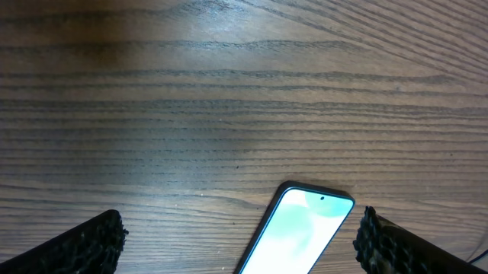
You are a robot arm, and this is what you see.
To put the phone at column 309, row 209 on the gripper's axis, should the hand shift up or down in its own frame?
down
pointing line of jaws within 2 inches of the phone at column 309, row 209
nope
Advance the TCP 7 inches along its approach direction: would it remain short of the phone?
nope
